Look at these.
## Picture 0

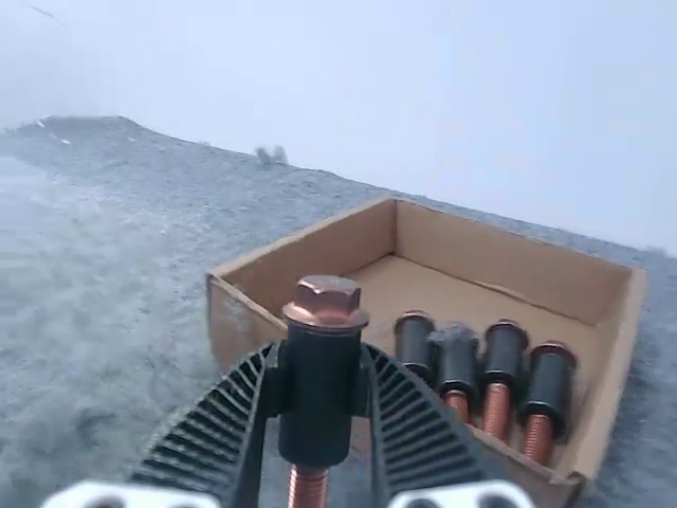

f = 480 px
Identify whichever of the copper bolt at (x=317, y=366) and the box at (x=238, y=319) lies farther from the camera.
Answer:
the box
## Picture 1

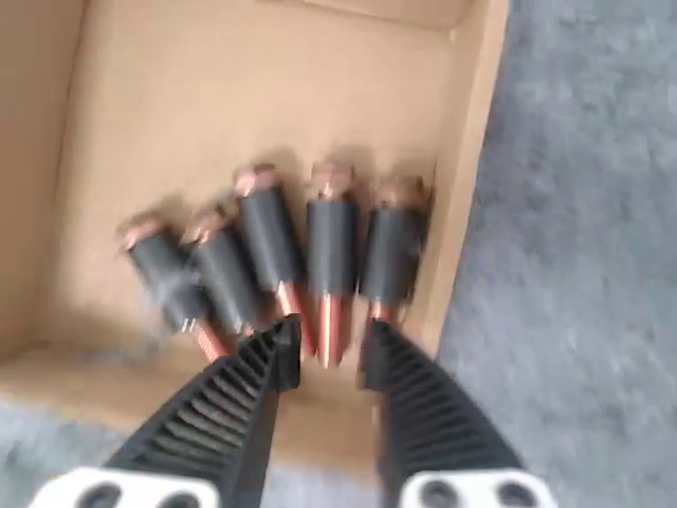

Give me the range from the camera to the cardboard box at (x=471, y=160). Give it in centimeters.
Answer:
14.0 centimeters
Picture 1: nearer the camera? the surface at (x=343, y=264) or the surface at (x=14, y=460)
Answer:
the surface at (x=343, y=264)
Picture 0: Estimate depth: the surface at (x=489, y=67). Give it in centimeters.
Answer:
37.0 centimeters
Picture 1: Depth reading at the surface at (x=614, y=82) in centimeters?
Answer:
16.7 centimeters
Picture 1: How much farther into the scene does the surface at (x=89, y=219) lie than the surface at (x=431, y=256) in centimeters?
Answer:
3.2 centimeters
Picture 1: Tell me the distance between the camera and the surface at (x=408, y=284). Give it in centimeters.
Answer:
16.5 centimeters
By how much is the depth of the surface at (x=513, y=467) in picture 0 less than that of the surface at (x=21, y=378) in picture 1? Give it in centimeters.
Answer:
3.0 centimeters
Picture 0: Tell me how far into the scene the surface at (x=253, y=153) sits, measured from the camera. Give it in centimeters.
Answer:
51.5 centimeters
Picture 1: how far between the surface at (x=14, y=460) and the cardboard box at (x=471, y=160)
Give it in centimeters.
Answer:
21.5 centimeters
